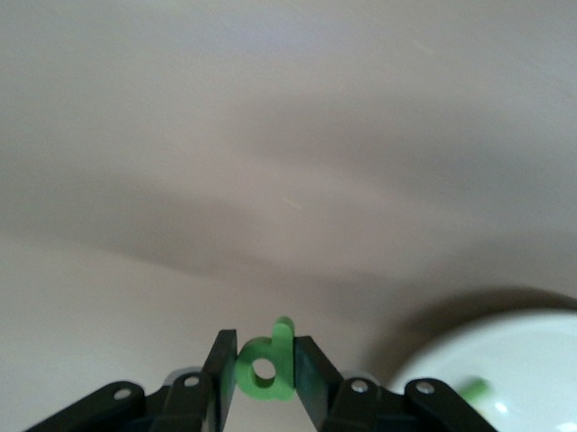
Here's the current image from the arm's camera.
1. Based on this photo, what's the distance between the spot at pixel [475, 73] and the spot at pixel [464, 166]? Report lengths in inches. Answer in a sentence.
A straight line from the spot at pixel [475, 73] to the spot at pixel [464, 166] would be 1.9 in long.
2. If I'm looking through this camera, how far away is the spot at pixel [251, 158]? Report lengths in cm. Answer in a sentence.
From the lens, the spot at pixel [251, 158] is about 21.0 cm away.
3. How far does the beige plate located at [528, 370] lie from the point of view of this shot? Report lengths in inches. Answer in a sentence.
The camera sees the beige plate located at [528, 370] at a depth of 9.8 in.
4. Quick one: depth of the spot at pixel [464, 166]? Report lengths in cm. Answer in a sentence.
The camera is separated from the spot at pixel [464, 166] by 20.2 cm.
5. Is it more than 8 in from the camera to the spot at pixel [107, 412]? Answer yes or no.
No
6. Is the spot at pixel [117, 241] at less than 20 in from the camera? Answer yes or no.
Yes
